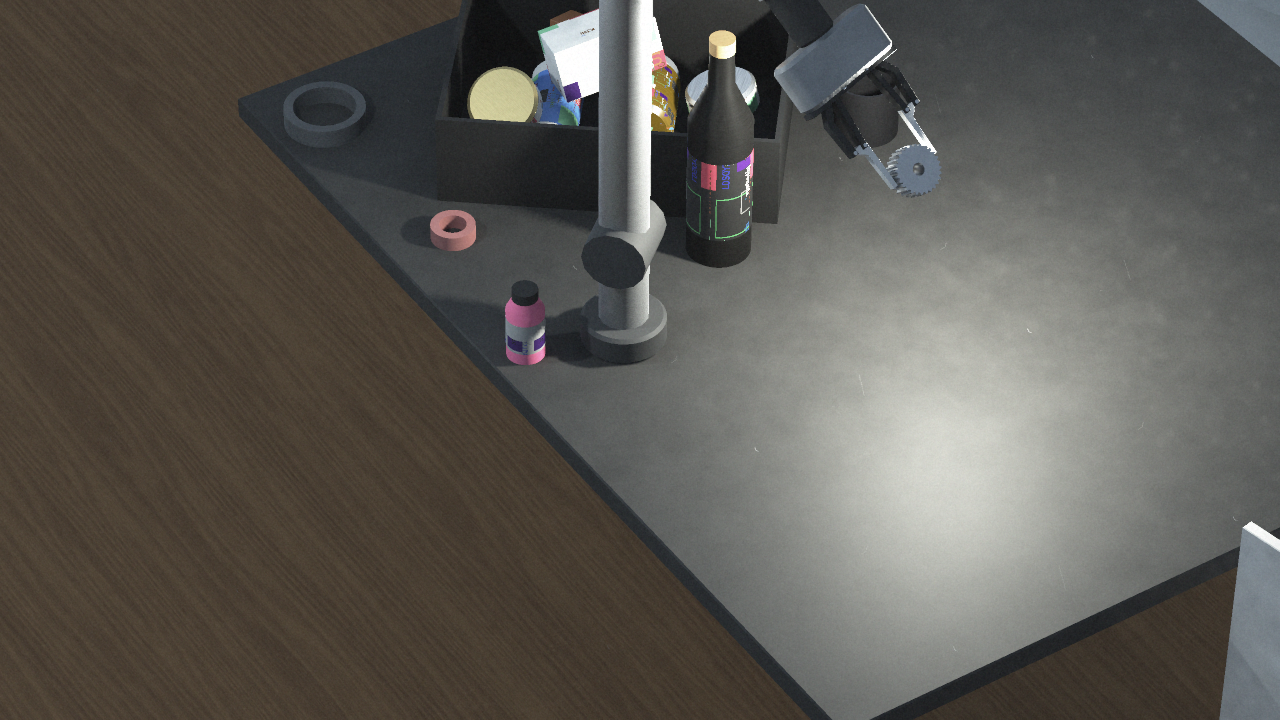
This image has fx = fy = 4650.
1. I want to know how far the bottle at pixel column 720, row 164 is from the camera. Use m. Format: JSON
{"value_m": 5.27}
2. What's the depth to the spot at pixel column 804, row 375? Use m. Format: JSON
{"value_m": 5.22}
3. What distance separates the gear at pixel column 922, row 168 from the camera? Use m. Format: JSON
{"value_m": 4.99}
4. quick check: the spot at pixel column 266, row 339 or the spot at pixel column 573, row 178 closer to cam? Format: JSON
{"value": "spot at pixel column 573, row 178"}
